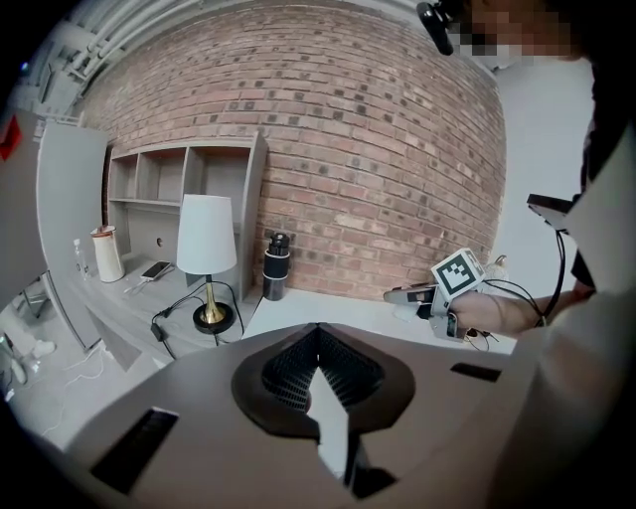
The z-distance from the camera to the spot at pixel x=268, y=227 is 0.595 meters.
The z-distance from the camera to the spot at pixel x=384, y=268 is 0.655 meters.
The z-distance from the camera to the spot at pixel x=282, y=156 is 0.514 meters.
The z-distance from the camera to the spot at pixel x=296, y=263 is 0.642 meters.
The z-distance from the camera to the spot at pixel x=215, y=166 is 0.493 meters.
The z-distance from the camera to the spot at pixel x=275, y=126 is 0.478 meters.
